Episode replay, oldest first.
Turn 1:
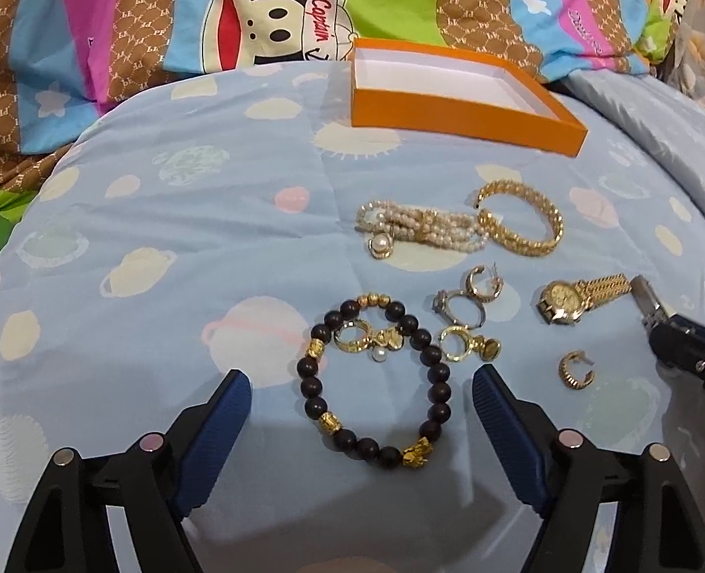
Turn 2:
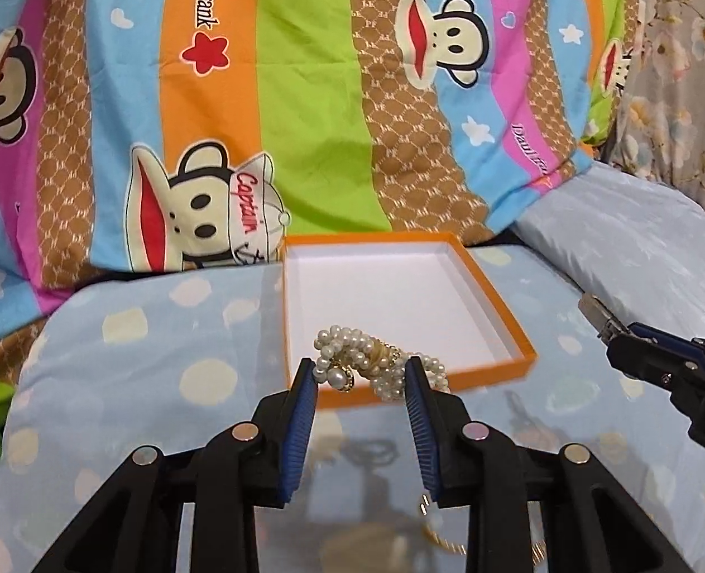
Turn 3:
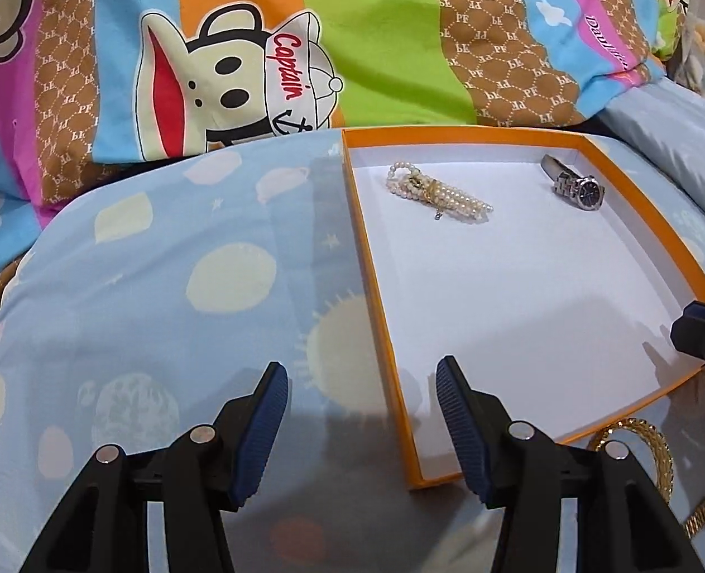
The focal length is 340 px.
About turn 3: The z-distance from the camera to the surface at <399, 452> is 11.8 cm.
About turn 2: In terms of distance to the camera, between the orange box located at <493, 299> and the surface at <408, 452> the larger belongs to the orange box located at <493, 299>.
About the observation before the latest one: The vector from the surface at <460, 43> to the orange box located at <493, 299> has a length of 46.3 cm.
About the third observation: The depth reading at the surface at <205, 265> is 17.8 cm.
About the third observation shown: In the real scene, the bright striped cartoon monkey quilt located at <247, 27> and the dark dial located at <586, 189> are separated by 33.9 cm, point to point.
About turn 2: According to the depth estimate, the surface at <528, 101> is 56.9 cm from the camera.
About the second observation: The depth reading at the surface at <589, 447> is 21.5 cm.
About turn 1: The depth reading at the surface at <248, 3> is 31.3 cm.
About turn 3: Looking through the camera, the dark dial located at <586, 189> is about 19.9 cm away.
